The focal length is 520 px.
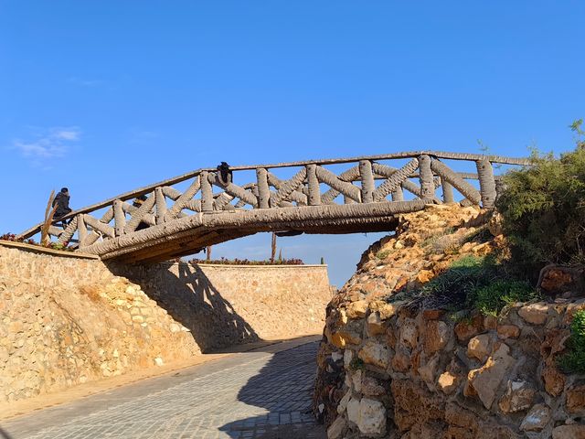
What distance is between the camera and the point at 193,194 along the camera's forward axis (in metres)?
14.3

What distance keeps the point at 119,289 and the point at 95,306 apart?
61.0 inches

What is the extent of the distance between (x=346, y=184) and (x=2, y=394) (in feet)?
28.9

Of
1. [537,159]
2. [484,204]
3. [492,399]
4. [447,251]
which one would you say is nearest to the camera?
[492,399]

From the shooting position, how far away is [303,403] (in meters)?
8.20

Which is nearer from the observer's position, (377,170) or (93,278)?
(377,170)

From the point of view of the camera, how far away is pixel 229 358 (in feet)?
52.0

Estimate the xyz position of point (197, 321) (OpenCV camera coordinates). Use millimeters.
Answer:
(-3490, 3759, 19016)

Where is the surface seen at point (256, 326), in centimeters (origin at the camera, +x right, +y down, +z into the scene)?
(-165, 487, 2359)

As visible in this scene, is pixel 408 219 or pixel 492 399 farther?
pixel 408 219

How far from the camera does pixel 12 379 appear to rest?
11.3m

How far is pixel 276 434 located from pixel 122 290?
11.2 meters

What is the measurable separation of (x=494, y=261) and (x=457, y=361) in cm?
149

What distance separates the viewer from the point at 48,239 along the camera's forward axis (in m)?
16.6

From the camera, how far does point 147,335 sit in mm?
16078

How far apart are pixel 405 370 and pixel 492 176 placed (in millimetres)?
6612

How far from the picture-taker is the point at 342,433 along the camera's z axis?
234 inches

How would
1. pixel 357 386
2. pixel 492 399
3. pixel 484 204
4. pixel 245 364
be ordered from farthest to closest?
pixel 245 364, pixel 484 204, pixel 357 386, pixel 492 399

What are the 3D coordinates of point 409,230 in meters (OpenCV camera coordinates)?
(2.31, 0.21, 10.22)

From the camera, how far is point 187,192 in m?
14.3

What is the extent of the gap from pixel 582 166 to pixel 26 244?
12990mm

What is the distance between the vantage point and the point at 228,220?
13.6m

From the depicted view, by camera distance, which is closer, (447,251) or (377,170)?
(447,251)
